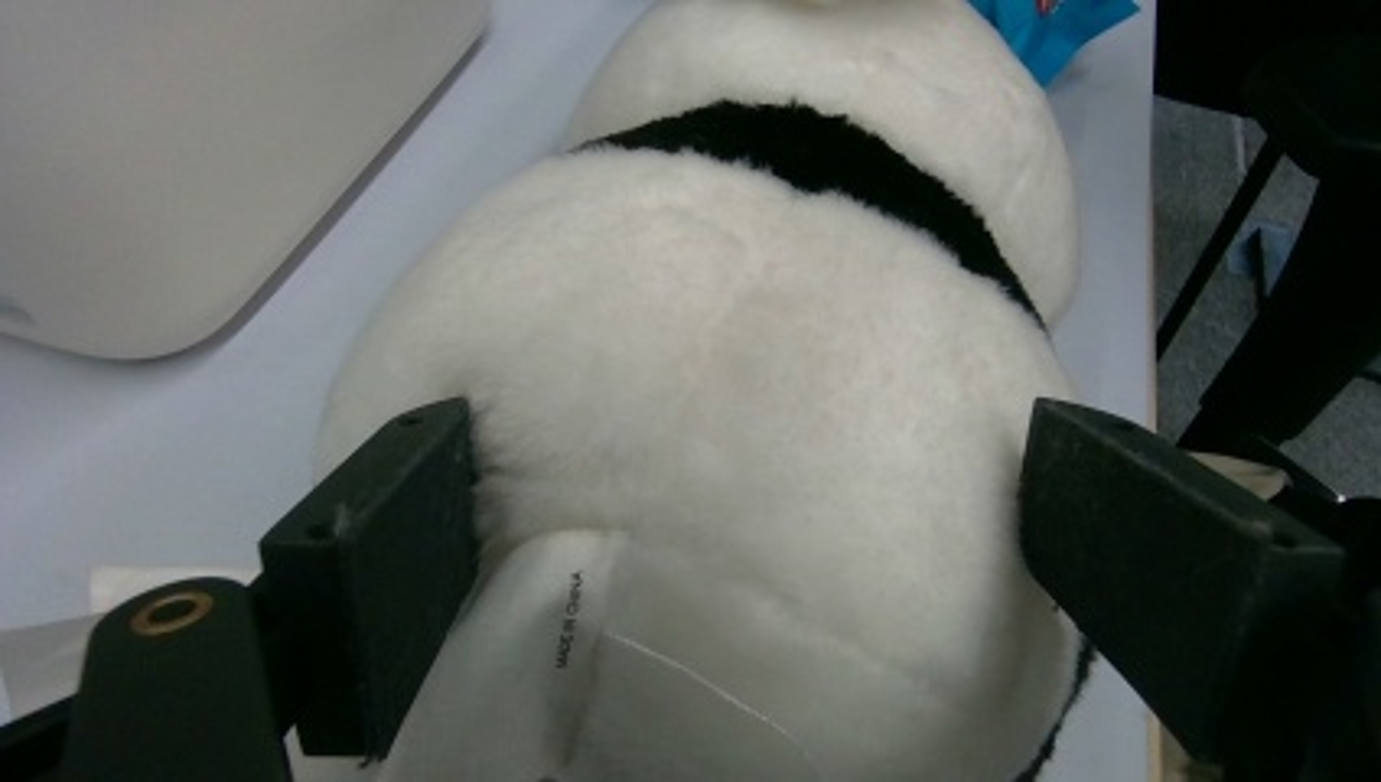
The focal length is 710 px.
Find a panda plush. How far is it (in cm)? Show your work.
Pixel: (750, 373)
Opposite edges: (333, 391), (1066, 391)
Span in the image = 1066 - 333 = 733 px
Actual span ≈ 12.5 cm
Distance from the camera = focal length * actual span / span in the image = 710 * 12.5 / 733 = 12.1 cm
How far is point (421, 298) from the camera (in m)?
0.11
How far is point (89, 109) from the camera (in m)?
0.17
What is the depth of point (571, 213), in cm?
11.6
